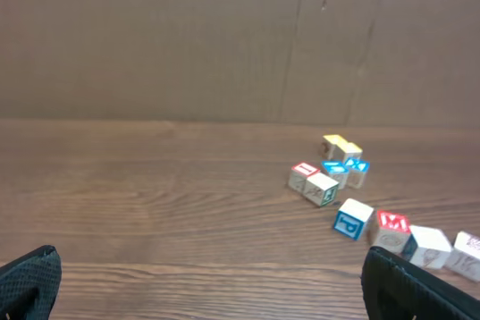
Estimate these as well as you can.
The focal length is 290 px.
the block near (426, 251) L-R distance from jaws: 22.2 cm right
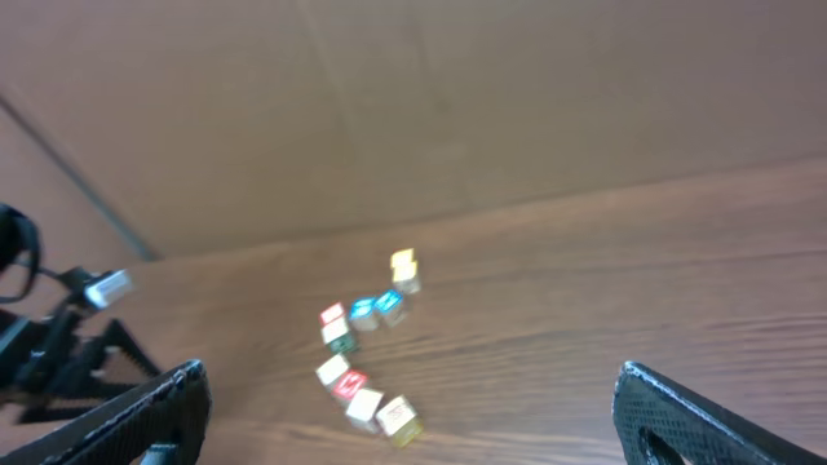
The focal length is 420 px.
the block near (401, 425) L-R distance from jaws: 1.0 cm left
